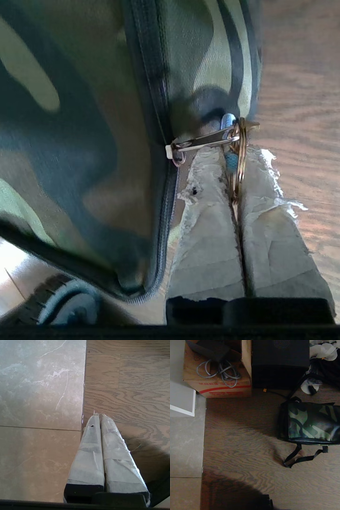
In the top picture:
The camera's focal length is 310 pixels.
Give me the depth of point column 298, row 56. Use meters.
0.231 meters.

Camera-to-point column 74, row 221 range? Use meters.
0.203 meters.

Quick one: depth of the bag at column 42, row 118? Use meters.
0.172 meters.

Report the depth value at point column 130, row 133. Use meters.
0.151 meters.

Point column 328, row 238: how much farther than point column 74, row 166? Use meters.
0.117 meters.

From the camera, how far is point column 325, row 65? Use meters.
0.223 meters.

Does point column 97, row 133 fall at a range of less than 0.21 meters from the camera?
Yes.

